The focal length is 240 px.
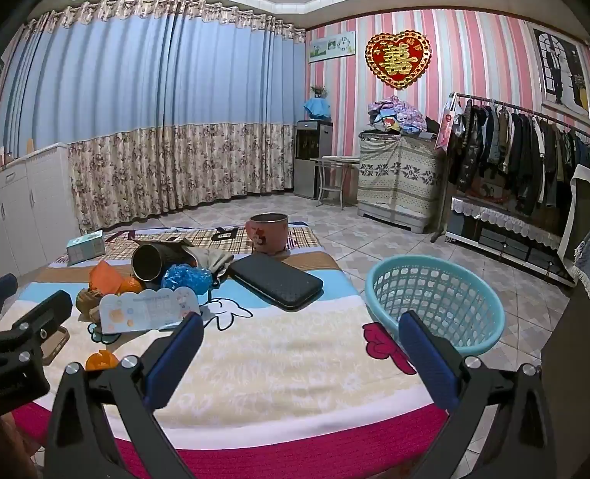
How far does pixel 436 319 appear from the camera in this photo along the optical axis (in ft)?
1.39

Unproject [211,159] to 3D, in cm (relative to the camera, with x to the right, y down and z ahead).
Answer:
(-95.5, -91.5, 248.8)

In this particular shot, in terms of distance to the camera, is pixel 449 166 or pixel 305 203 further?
pixel 305 203

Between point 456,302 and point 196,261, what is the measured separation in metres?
0.50

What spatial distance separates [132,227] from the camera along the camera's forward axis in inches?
76.48

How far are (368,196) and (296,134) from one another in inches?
58.14

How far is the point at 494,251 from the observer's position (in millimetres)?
1474

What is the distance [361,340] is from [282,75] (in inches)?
131.45

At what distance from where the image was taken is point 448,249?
165.8 centimetres

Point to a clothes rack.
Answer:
(530, 152)

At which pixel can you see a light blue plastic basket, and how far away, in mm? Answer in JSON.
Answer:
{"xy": [437, 298], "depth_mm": 419}

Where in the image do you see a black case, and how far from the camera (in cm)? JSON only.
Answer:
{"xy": [278, 280], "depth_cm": 36.1}

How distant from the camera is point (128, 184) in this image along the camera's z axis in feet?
6.24

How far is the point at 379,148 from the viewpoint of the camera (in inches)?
79.13

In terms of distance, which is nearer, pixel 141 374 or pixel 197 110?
pixel 141 374

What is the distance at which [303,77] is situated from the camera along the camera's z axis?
2.85 metres

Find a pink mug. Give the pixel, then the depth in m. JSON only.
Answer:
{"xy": [267, 232], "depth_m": 0.448}

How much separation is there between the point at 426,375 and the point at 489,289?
375 millimetres

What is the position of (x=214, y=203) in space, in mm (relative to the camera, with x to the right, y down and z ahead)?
(-979, -439, 2741)

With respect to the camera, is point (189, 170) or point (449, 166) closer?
point (449, 166)

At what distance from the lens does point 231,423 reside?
15.8cm
